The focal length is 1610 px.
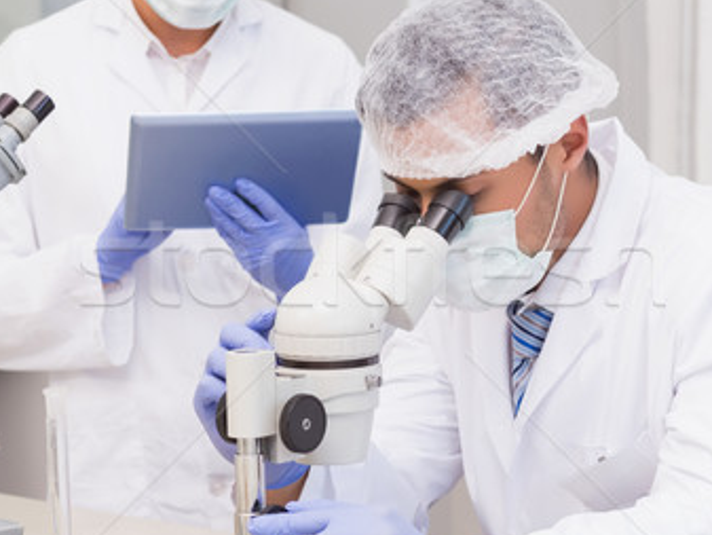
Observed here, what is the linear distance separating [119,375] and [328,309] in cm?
116

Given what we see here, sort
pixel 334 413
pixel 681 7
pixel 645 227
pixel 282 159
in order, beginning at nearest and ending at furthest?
1. pixel 334 413
2. pixel 645 227
3. pixel 282 159
4. pixel 681 7

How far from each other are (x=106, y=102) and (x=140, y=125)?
0.47m

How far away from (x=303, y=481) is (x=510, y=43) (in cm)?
53

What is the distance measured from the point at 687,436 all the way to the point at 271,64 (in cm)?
121

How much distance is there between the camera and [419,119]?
162cm

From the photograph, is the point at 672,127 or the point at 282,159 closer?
the point at 282,159

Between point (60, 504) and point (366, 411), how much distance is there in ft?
0.94

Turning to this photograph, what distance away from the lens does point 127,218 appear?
2.17 meters

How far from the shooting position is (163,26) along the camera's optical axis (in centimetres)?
253

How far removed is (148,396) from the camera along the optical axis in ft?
8.12

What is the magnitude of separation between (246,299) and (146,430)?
0.84 feet

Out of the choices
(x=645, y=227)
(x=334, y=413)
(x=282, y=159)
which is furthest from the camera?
(x=282, y=159)

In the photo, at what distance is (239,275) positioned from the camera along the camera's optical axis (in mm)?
2443

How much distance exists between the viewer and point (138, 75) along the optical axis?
252cm

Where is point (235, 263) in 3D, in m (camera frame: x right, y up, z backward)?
(-0.18, 0.01, -2.44)

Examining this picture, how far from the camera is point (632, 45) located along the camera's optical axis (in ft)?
10.0

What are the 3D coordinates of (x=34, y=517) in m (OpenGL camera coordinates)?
(-0.40, -0.31, -2.01)

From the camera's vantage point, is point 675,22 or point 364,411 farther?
point 675,22

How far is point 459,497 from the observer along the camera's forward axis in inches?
118

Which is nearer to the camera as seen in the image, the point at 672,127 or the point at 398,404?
the point at 398,404

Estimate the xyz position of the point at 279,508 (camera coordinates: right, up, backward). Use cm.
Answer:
(-7, -23, -153)

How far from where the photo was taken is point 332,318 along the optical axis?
4.59 ft
